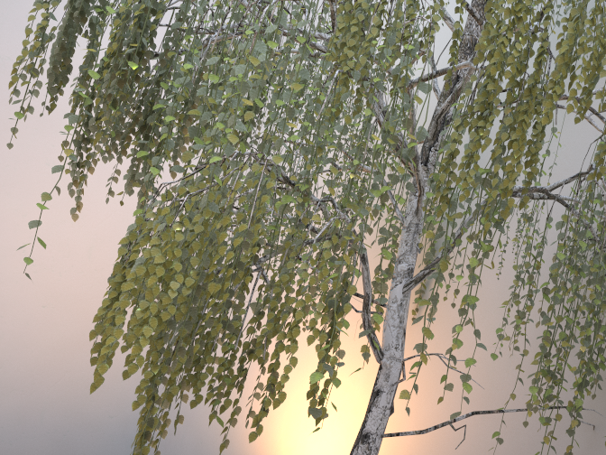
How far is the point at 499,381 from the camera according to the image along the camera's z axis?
9.59 feet

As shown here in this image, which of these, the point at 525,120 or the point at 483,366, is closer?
the point at 525,120

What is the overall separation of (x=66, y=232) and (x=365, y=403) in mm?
1924

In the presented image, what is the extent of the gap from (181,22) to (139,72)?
0.23 metres

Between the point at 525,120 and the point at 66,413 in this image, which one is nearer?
the point at 525,120

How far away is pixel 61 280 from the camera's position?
4.54 m

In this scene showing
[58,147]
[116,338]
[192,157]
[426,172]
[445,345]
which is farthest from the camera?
[58,147]

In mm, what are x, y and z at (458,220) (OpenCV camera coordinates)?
(644, -41, 3340)

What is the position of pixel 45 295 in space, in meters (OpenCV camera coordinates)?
(-1.25, 0.37, 4.50)

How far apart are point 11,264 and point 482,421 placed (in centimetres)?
257

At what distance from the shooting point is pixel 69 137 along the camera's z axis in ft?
14.9

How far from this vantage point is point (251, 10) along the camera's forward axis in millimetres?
2614

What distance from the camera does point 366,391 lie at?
349 centimetres

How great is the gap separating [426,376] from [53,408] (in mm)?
2204

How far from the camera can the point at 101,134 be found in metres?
2.39

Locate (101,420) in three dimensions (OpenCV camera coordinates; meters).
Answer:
(-1.05, 1.07, 4.68)

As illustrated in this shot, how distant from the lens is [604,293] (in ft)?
6.58

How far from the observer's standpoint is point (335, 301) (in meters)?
1.70

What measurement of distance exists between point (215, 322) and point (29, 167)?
278 centimetres

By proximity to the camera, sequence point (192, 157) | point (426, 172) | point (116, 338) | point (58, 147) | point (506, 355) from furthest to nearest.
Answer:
point (58, 147) > point (506, 355) > point (426, 172) > point (192, 157) > point (116, 338)

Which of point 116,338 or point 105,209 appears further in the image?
point 105,209

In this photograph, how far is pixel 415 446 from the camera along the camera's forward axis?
317 cm

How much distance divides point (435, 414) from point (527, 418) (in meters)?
0.48
